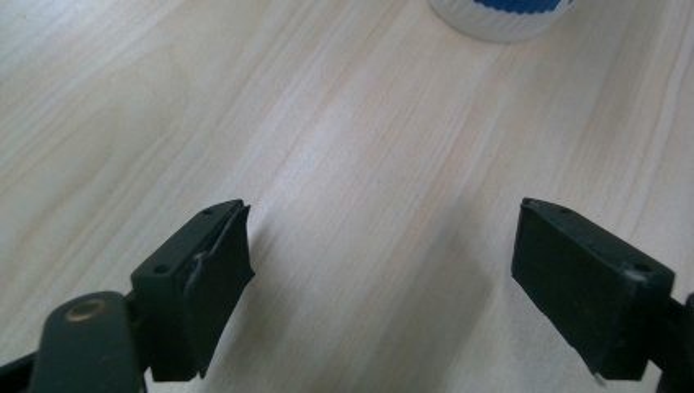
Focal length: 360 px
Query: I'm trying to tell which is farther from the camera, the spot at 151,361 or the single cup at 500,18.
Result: the single cup at 500,18
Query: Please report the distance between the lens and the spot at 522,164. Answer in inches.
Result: 4.8in
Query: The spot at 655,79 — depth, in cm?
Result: 13.5cm
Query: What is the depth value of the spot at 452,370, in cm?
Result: 10.0cm
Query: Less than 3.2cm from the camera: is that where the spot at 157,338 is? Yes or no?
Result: no
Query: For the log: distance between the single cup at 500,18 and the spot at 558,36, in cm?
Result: 3.0cm
